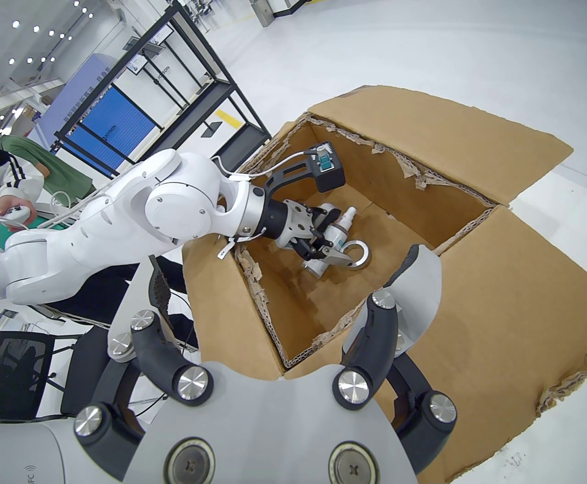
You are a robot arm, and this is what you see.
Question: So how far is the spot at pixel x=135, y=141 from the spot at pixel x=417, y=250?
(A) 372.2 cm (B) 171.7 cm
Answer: (A) 372.2 cm

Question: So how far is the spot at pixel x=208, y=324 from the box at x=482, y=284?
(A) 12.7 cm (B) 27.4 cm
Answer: (B) 27.4 cm

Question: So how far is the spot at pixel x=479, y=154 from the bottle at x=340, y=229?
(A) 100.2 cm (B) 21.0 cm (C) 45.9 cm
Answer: (B) 21.0 cm

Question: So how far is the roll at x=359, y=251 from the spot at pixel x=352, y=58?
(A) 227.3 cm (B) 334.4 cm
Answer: (A) 227.3 cm

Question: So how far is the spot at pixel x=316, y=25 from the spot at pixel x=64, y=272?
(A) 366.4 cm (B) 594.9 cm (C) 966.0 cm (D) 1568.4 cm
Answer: (A) 366.4 cm

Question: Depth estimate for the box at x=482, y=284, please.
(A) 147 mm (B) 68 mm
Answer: (A) 147 mm

